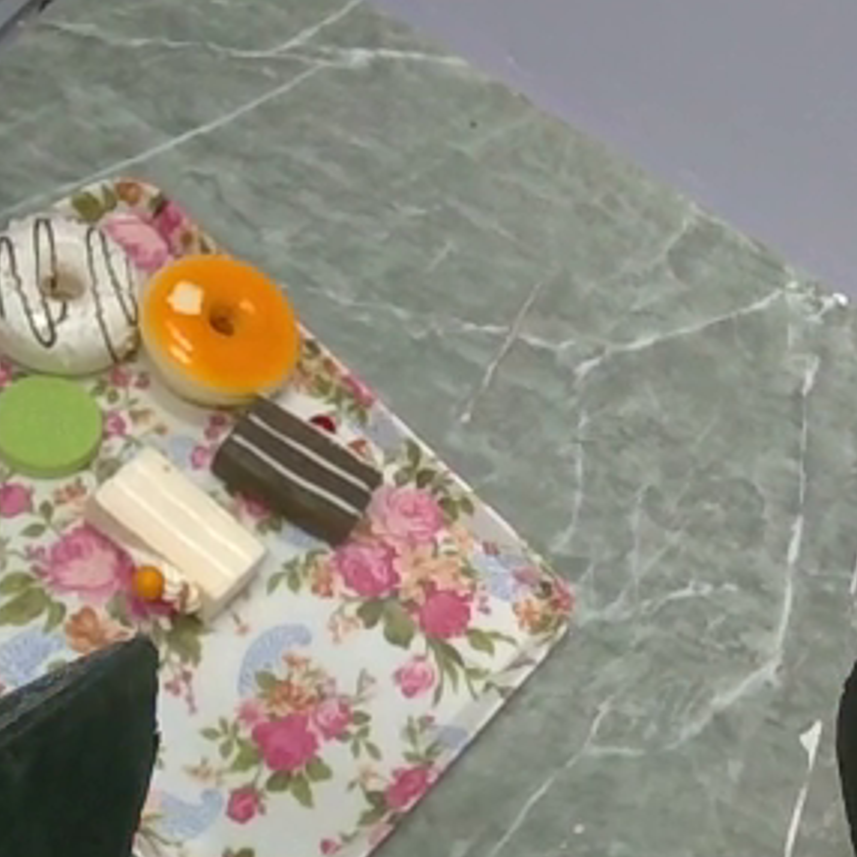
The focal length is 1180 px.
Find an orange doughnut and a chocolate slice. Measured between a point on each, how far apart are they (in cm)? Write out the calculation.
Orange doughnut: at (217, 319), depth ≈ 51.1 cm
Chocolate slice: at (277, 456), depth ≈ 49.6 cm
Offset across the image ≈ 6.8 cm
Depth offset = 51.1 - 49.6 = 1.5 cm
Straight-line distance = √(offset across the image² + depth offset²) = √(6.8² + 1.5²) = 7.0 cm
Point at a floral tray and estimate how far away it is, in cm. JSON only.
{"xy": [328, 696], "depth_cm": 48.9}
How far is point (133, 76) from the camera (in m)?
0.582
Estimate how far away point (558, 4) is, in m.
0.638
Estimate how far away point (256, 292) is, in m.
0.515
